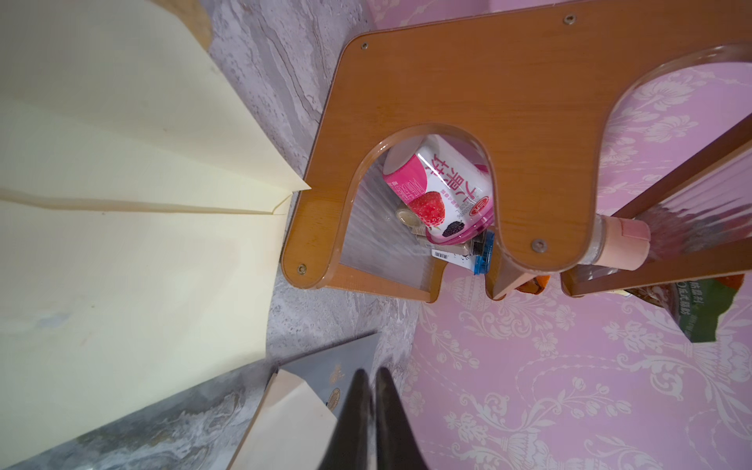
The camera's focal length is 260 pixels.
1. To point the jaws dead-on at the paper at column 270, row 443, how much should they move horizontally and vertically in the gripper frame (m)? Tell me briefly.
Move 0.079 m left and 0.141 m down.
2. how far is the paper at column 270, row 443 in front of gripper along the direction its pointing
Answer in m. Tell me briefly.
About 0.050 m.
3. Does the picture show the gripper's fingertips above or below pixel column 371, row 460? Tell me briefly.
In the picture, the gripper's fingertips are above pixel column 371, row 460.
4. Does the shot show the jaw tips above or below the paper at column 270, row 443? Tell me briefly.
The jaw tips appear above the paper at column 270, row 443 in the shot.
